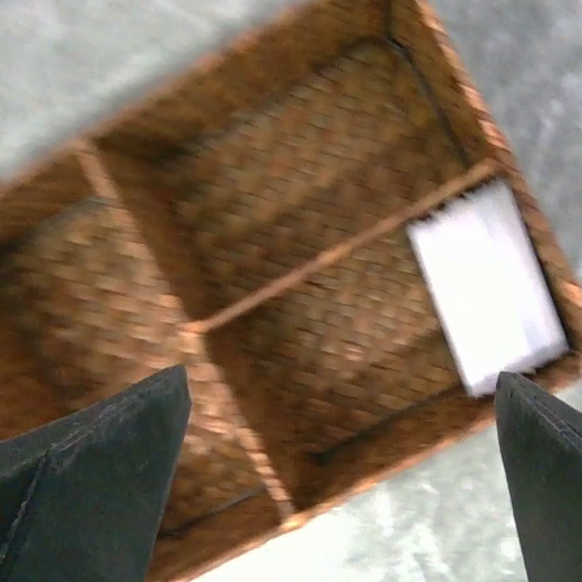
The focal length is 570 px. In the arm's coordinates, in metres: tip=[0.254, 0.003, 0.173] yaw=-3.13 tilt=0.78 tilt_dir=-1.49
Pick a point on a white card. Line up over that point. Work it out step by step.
White card: pixel (488, 286)
Spot straight below the gripper: (370, 317)
Error right in the picture ~ 0.055 m
Error up in the picture ~ 0.019 m
Picture right, in the arm's axes = (cos(yaw), sin(yaw)) = (cos(-3.13), sin(-3.13)) = (-1.000, -0.012)
Picture up, in the arm's axes = (-sin(yaw), cos(yaw)) = (0.012, -1.000)
Move = error right * picture right + error up * picture up = 0.055 * (-1.000, -0.012) + 0.019 * (0.012, -1.000) = (-0.055, -0.020) m
Goal = tip + move = (0.254, 0.003) + (-0.055, -0.020) = (0.199, -0.017) m
Length of the move = sqrt((-0.055)**2 + (-0.020)**2) = 0.059 m
Lined up before moving (within 0.02 m)? 0.059 >= 0.02, so no
